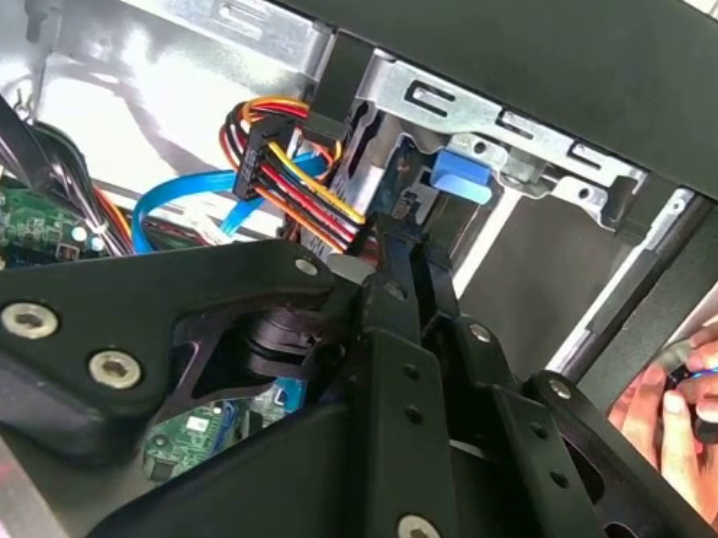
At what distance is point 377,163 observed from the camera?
0.567 feet

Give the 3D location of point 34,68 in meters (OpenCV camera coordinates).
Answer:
(-0.127, -0.078, 0.227)

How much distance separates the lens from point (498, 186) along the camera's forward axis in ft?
0.555

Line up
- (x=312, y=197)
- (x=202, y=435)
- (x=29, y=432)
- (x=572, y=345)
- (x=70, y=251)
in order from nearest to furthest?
1. (x=29, y=432)
2. (x=312, y=197)
3. (x=572, y=345)
4. (x=70, y=251)
5. (x=202, y=435)

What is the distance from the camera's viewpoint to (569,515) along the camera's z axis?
7.5 cm

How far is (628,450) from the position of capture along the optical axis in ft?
0.344

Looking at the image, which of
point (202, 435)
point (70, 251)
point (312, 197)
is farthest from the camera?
point (202, 435)

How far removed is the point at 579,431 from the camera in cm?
10.7

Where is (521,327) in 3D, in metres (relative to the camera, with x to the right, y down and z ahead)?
(0.067, 0.024, 0.237)

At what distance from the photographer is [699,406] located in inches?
15.12

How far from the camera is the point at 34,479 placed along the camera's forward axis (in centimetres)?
6.4

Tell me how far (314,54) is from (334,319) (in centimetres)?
6.2

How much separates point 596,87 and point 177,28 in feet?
0.709

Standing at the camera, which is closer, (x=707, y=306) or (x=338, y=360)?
(x=338, y=360)

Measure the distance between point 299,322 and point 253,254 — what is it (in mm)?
16

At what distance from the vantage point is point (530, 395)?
0.117 metres

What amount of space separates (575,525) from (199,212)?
22.6 centimetres

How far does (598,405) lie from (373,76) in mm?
130

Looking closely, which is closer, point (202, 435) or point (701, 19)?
point (701, 19)

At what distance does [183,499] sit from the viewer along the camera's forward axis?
6.3 centimetres

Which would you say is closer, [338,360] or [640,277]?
[338,360]

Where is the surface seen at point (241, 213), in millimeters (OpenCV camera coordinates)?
(-52, -24, 255)
